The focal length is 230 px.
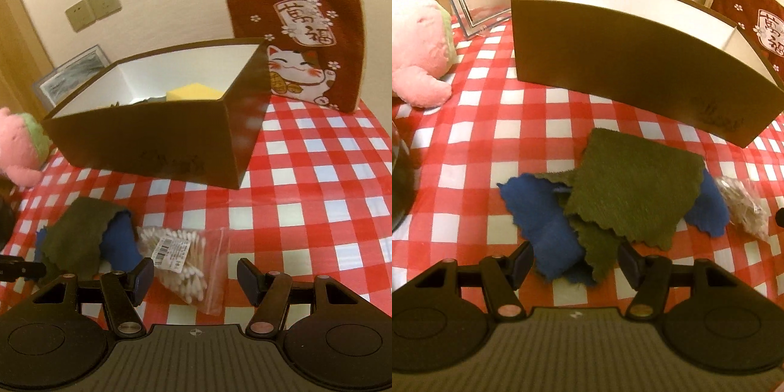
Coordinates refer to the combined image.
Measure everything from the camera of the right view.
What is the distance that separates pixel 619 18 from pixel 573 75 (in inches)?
3.73

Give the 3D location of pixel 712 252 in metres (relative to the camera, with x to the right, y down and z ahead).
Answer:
(0.132, 0.060, 0.208)

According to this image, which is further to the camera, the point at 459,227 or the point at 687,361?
the point at 459,227

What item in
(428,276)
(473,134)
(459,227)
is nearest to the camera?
(428,276)

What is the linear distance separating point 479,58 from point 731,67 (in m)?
0.35

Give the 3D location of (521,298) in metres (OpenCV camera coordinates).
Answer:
(-0.054, 0.086, 0.167)

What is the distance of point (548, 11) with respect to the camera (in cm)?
16.6

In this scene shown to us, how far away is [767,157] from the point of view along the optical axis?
0.28 meters

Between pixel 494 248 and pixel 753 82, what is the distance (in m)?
0.32

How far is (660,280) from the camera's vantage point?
0.08m

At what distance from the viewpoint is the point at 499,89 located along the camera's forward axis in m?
0.25

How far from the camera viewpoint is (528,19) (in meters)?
0.18

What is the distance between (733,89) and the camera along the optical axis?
19.9 centimetres

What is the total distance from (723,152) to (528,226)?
0.869ft

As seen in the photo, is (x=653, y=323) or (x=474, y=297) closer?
(x=653, y=323)

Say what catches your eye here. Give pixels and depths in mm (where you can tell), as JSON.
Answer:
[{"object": "pink plush toy", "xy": [392, 51]}, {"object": "red checked tablecloth", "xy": [486, 129], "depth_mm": 224}]

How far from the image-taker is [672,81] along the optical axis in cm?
21.8

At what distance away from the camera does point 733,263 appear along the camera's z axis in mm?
206
